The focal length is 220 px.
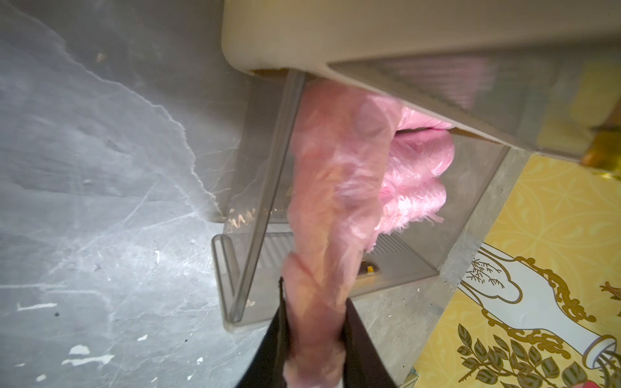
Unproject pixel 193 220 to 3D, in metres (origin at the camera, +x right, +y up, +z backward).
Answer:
(-0.077, -0.020, -0.141)

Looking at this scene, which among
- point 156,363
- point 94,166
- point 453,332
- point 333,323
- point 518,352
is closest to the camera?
point 333,323

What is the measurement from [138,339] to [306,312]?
151mm

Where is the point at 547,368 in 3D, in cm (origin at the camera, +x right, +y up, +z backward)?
(44.2, -31.9, -40.9)

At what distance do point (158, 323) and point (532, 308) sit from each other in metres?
0.63

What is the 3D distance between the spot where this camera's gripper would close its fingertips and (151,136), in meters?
0.12

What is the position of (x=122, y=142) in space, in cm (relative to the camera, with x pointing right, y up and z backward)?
(-9.6, 2.1, -10.9)

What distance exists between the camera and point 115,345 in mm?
143

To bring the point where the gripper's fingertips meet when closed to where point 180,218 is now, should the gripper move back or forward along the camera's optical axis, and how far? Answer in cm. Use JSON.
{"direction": "forward", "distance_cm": 4.1}

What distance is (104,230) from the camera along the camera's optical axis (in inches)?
4.66

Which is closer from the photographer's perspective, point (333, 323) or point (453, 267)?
point (333, 323)

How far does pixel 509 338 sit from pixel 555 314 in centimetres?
9.4

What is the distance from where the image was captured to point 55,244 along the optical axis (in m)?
0.11

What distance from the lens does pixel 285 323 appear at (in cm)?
8.1

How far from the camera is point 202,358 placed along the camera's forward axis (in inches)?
7.22

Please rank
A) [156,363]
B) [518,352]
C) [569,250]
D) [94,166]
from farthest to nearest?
[518,352] → [569,250] → [156,363] → [94,166]

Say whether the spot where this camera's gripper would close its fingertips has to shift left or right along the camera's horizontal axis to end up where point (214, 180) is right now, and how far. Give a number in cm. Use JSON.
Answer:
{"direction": "left", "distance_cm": 6.2}

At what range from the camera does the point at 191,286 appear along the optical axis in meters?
0.16

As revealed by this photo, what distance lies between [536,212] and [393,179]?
0.51 m

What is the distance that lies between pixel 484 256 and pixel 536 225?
0.11m

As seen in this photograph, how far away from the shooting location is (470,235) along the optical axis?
0.40m

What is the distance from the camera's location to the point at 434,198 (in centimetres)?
16.9

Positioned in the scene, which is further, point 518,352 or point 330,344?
point 518,352

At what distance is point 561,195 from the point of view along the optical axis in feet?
1.39

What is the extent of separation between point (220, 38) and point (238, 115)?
37 millimetres

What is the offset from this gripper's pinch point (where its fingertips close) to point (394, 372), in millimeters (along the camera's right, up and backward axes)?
(177, -323, -374)
